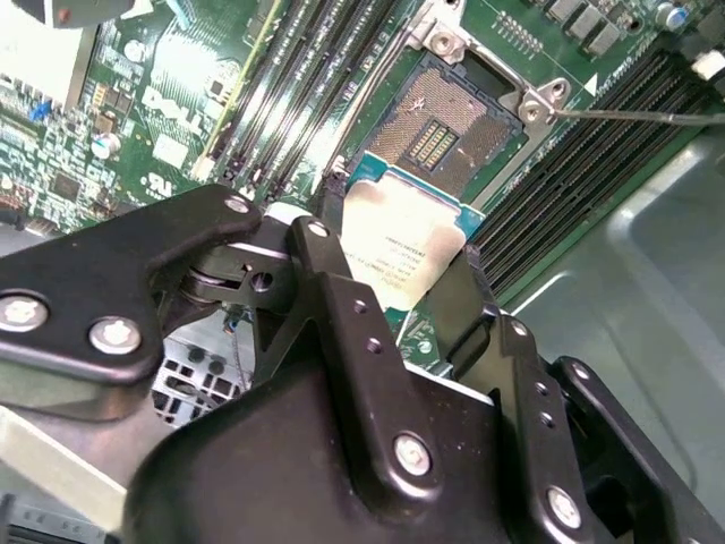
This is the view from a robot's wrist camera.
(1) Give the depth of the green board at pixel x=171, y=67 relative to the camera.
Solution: 179mm
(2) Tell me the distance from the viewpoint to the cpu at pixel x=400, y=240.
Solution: 148mm
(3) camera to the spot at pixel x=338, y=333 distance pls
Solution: 77mm
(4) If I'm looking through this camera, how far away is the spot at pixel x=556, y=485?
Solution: 71mm
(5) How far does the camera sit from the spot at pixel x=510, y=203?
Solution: 209mm
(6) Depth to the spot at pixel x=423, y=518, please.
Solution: 61mm
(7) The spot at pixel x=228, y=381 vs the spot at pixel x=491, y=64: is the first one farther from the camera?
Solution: yes
